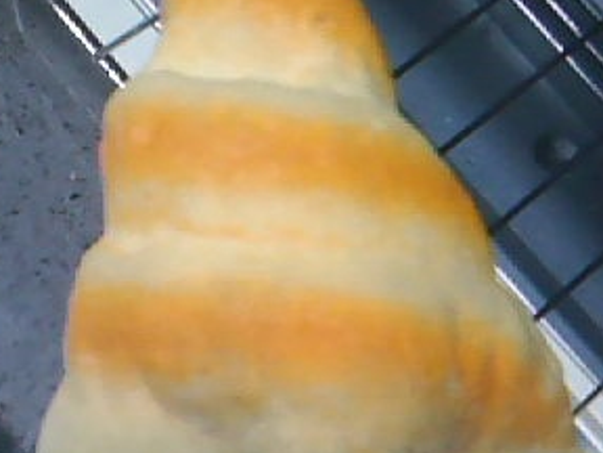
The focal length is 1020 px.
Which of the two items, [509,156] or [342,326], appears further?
[509,156]

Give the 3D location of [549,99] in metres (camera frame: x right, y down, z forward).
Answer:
(0.078, -0.040, 0.322)

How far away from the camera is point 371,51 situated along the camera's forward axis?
0.145m

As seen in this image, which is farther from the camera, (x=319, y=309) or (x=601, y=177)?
(x=601, y=177)

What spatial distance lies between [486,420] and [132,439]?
42mm

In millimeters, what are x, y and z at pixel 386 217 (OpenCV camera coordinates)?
(10, -1, 125)

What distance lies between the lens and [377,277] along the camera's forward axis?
0.118 meters

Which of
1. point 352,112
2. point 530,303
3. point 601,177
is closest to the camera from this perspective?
point 352,112

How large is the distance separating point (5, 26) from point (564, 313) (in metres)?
0.190

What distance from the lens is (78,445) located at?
11.8 centimetres

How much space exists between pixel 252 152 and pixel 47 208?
0.193 metres

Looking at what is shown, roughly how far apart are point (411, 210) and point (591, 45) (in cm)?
22.9

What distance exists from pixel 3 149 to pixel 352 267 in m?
0.216

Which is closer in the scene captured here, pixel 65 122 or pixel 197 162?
pixel 197 162

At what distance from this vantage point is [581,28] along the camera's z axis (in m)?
0.336

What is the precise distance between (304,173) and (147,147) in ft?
0.068

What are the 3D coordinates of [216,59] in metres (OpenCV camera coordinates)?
(-0.011, -0.022, 0.138)

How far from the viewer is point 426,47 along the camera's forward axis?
0.318 m

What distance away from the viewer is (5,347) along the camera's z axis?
287 millimetres

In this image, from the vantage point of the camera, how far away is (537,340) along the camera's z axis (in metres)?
0.135

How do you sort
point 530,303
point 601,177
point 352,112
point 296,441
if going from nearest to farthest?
point 296,441
point 352,112
point 530,303
point 601,177

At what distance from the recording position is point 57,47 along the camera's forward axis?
32.7 centimetres

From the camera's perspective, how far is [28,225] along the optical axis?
0.303 meters
